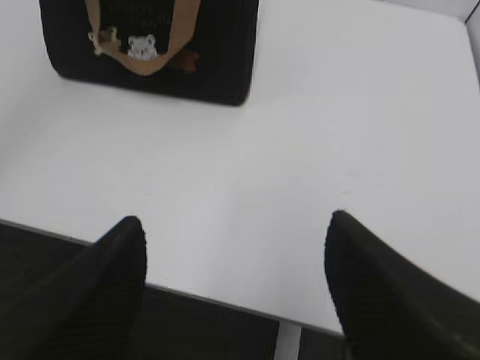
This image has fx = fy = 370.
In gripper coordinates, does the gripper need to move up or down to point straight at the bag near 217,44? up
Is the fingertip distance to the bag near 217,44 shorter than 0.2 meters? no
